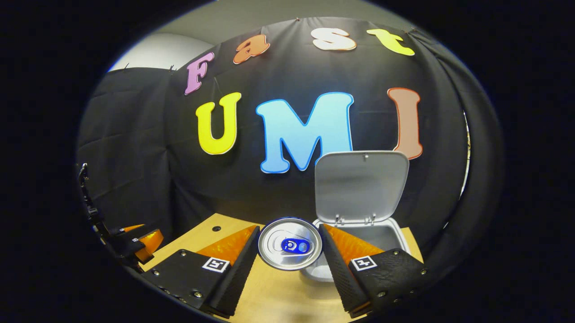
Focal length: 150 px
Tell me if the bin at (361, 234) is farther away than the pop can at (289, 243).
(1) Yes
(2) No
(1) Yes
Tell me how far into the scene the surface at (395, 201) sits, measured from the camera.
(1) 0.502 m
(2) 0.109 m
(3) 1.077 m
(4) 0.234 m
(4) 0.234 m
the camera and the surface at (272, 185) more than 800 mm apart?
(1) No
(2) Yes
(1) No
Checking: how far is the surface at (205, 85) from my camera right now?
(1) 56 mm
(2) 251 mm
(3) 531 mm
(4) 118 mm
(3) 531 mm
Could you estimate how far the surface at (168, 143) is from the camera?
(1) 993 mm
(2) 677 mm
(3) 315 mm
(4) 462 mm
(2) 677 mm
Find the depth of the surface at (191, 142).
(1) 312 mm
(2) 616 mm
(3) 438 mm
(2) 616 mm
